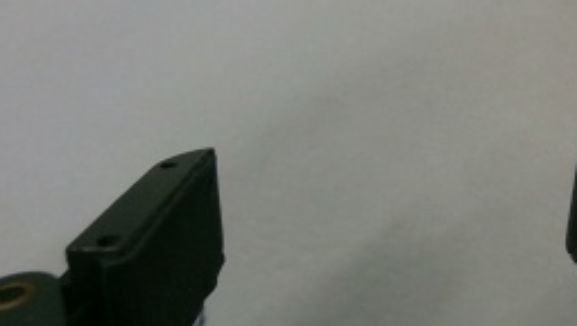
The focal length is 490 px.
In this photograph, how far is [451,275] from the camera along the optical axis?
138mm

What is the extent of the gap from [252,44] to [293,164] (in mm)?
55

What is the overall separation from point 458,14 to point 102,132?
0.138 m

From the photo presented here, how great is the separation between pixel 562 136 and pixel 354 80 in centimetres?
7.2

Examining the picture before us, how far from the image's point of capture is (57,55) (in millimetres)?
211

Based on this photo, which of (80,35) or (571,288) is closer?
(571,288)

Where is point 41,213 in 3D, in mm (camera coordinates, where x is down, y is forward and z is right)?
(17, 180, -82)

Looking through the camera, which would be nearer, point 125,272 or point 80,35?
point 125,272

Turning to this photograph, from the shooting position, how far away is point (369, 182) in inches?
6.11

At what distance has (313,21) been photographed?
188 millimetres

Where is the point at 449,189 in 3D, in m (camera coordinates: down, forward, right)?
(0.008, 0.148, 0.050)

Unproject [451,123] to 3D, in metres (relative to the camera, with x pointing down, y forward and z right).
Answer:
(-0.013, 0.157, 0.054)

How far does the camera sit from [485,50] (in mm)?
167

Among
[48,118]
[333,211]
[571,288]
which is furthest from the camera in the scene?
[48,118]

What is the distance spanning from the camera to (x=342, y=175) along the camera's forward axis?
15.8 centimetres

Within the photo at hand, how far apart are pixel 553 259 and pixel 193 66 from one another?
0.142 m

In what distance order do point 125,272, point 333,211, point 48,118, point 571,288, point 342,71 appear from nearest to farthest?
point 125,272, point 571,288, point 333,211, point 342,71, point 48,118

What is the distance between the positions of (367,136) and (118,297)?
107 mm

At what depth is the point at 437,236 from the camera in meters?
0.143

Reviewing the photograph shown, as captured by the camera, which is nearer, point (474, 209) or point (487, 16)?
point (474, 209)

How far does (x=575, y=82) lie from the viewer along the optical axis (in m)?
0.154

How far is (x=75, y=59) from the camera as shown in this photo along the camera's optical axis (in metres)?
0.207

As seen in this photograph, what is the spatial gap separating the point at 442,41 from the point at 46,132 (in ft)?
0.491
